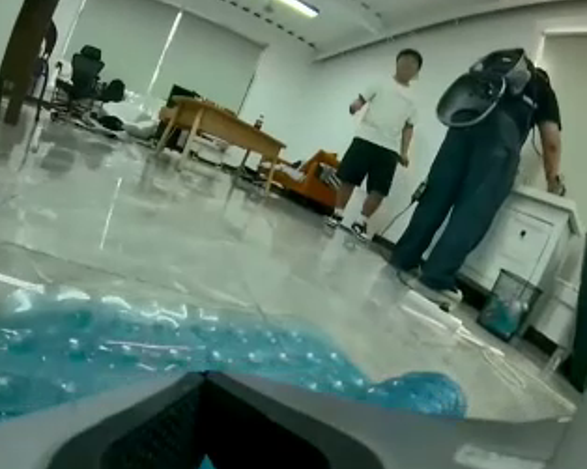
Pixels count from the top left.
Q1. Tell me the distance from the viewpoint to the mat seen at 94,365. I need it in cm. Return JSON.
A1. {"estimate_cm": 15.2}

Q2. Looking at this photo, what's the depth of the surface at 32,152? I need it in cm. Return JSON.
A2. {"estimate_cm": 55.4}

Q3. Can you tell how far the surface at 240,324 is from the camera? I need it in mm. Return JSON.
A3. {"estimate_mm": 316}

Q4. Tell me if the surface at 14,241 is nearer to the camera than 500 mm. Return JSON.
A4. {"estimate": true}

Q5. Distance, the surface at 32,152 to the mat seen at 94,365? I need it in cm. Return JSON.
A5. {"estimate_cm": 78.4}

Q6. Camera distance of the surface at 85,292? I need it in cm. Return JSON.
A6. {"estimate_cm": 21.5}

